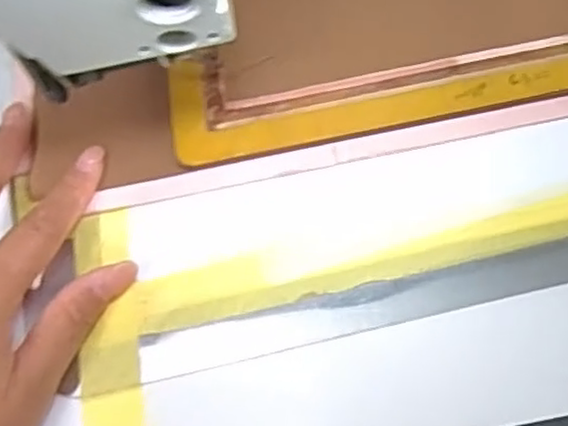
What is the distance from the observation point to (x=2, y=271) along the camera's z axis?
28.9cm

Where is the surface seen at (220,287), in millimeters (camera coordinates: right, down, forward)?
(-25, 31, 307)

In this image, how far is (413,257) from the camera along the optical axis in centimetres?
28.8

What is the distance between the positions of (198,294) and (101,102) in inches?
4.65

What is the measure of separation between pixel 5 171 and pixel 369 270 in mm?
162

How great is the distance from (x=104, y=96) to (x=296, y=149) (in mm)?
111

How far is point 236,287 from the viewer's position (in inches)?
12.00

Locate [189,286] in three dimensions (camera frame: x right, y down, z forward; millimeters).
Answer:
(-38, 31, 311)

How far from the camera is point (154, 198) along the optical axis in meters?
0.325

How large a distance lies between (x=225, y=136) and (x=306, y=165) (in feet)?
0.131

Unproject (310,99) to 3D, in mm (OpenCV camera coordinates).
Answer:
(13, -54, 322)

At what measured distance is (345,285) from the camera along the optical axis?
0.293m

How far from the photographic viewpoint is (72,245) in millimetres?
327

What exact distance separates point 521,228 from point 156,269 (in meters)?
0.159

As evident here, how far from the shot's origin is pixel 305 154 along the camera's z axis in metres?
0.316

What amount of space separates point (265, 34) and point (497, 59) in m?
0.117

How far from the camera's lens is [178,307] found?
308 millimetres

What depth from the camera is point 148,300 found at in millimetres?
311
